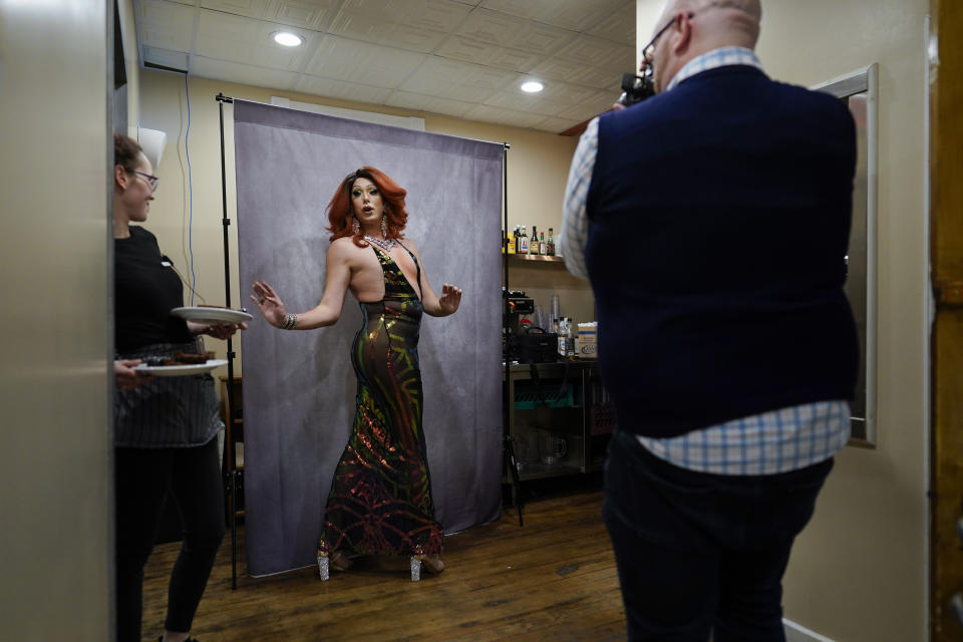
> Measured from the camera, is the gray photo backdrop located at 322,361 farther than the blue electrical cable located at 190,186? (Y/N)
N
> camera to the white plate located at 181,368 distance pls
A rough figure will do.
The distance from the camera to the white plate located at 181,368 is 1.9 m.
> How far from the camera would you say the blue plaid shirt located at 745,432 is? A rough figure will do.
The depth of the blue plaid shirt located at 745,432 is 1.4 m.
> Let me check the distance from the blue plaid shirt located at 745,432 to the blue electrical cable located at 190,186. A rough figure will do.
The Euclidean distance from the blue plaid shirt located at 745,432 to the blue electrical cable located at 190,186 measures 3.9 m.
